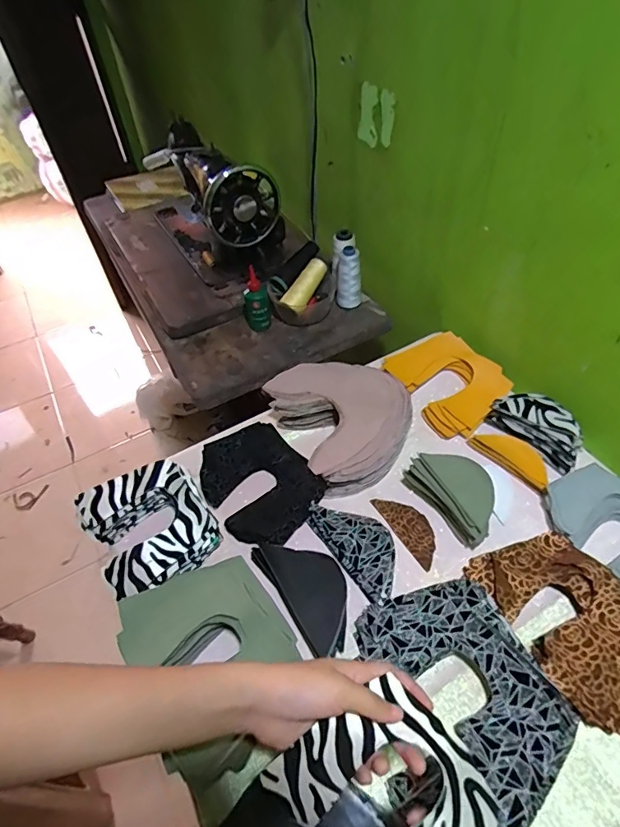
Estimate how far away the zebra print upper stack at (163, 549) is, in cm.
58.3
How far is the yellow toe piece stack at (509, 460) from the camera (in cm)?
63.0
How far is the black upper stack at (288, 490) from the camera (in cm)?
62.6
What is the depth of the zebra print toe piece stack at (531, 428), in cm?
64.3
